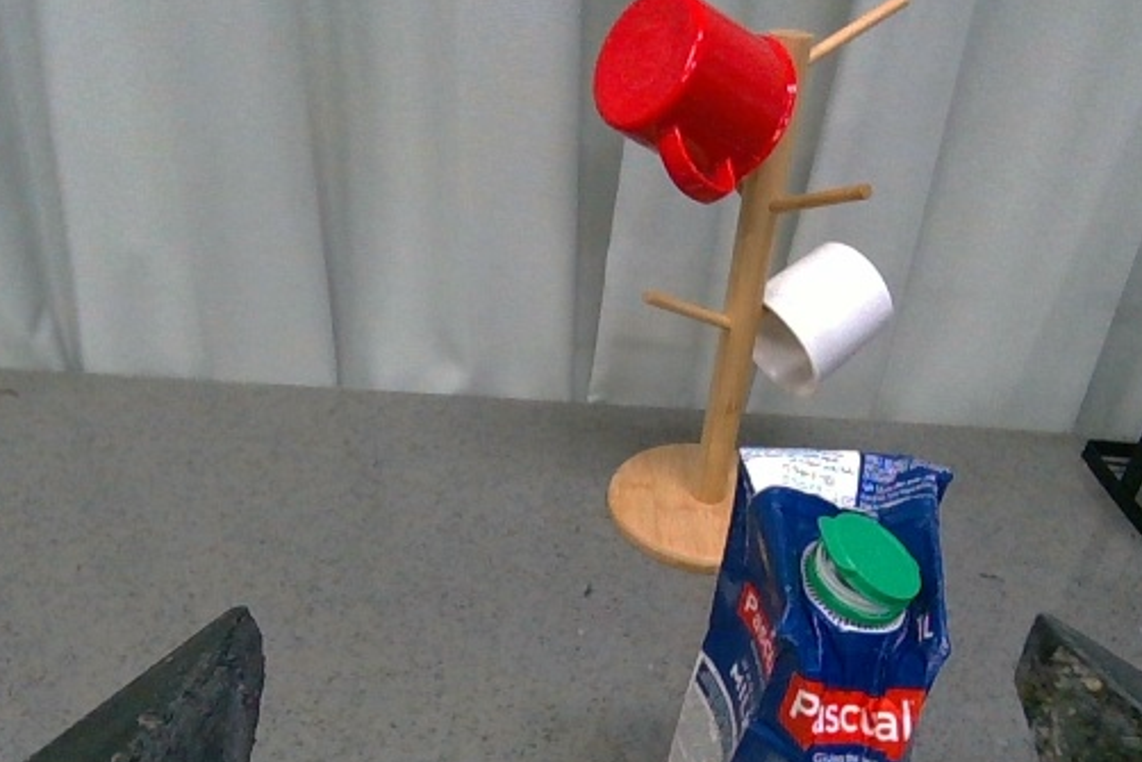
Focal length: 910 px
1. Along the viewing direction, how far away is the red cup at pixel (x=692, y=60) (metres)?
Approximately 0.381 m
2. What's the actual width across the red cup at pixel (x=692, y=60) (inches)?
Approximately 3.7 in
